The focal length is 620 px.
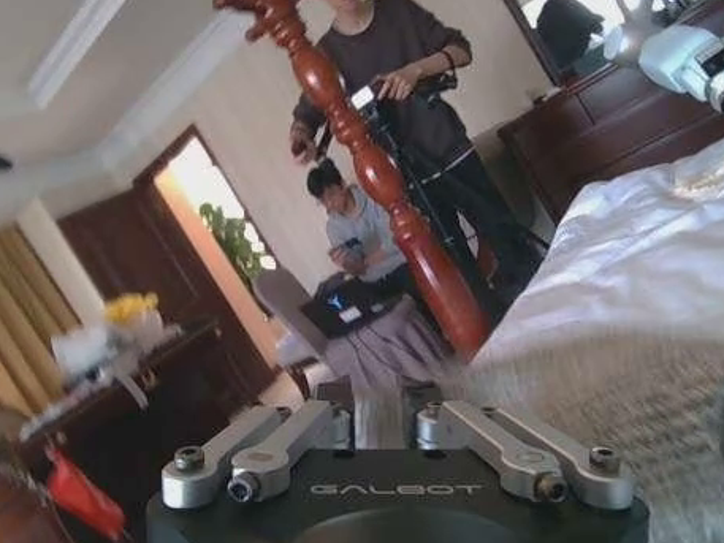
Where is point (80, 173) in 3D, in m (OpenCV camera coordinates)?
(-2.318, -0.809, 5.000)

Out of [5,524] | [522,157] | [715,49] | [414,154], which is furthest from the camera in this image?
[522,157]

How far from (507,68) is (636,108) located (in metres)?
0.807

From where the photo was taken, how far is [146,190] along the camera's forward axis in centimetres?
516.0

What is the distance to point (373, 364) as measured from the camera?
9.188 feet

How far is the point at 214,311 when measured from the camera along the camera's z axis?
5199 millimetres

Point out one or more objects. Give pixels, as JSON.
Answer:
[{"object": "woven fabric", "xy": [667, 453]}]

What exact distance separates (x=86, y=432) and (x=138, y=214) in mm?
2498

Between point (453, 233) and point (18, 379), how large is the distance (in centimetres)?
387.9

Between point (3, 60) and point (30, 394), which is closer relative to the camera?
point (3, 60)

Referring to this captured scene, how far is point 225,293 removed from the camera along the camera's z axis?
210.51 inches

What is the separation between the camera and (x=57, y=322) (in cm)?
493.4

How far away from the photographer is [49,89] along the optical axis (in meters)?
3.734

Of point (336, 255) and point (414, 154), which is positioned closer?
point (414, 154)

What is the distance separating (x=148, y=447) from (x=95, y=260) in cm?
200.8

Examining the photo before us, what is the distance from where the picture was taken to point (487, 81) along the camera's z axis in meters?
3.392

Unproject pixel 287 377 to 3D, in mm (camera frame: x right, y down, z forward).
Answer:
(-617, 876, 5150)

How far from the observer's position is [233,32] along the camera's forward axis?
4.154 m
